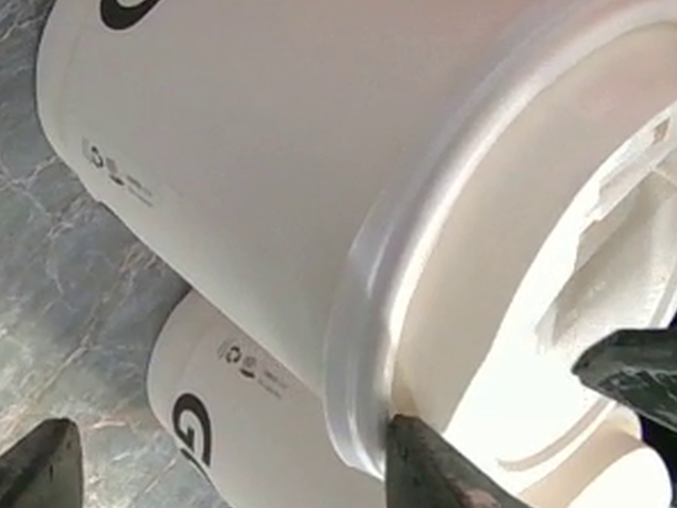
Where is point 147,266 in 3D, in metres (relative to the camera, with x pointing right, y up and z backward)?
(-0.051, -0.003, -0.258)

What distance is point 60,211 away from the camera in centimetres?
22.8

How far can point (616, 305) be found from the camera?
0.17 metres

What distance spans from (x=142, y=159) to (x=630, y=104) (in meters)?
0.09

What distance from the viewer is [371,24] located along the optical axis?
153 millimetres

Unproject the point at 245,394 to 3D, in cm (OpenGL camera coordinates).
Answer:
(-2.4, -3.5, -24.6)

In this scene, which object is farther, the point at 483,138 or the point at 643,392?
the point at 643,392

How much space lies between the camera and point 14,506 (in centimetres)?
10.2

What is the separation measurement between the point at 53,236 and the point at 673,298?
0.14 metres

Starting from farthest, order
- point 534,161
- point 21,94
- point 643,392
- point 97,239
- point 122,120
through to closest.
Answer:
point 97,239 > point 21,94 > point 122,120 > point 643,392 > point 534,161

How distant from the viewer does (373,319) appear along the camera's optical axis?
0.444 feet

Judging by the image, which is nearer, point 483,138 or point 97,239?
point 483,138

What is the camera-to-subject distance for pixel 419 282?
136mm

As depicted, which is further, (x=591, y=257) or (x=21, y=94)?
(x=21, y=94)

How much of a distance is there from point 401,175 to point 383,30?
2.9cm

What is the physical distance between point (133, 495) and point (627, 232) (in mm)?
187

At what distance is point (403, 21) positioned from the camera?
15.0cm

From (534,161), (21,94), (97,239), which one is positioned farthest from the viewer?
(97,239)

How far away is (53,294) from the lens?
0.24 metres

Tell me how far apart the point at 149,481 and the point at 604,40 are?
0.21m

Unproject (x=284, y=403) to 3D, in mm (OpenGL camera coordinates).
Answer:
(-13, -36, -238)

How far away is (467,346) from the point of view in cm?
13.4

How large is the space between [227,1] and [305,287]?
58 mm
